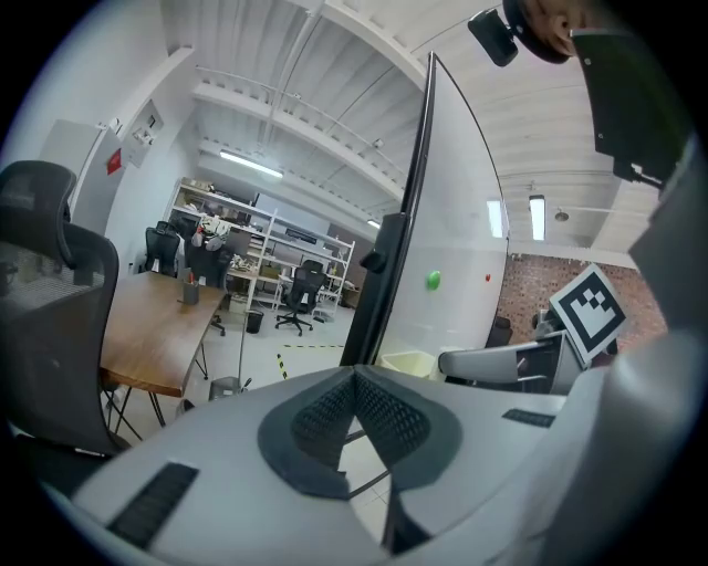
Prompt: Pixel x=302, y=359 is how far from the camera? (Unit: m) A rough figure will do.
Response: About 2.22 m.

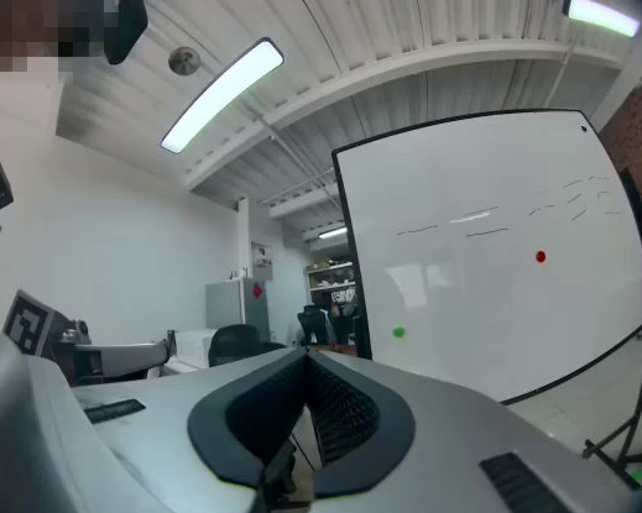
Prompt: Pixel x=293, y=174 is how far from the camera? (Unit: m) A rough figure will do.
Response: About 3.01 m.

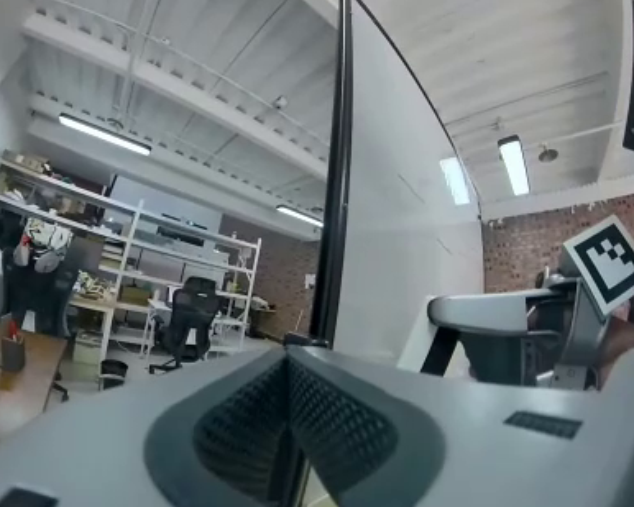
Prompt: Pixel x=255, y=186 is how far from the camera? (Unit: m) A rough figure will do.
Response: About 5.22 m.

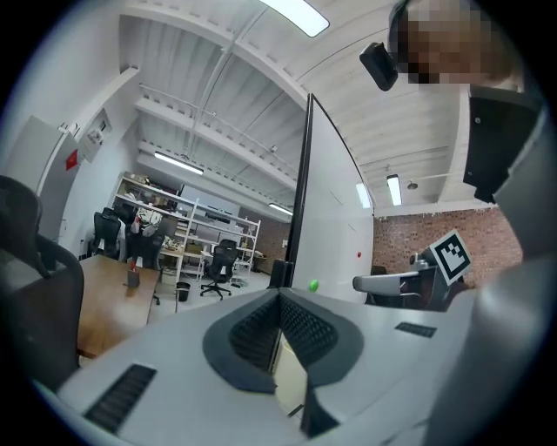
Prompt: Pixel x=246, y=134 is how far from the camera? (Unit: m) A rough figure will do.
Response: About 2.39 m.

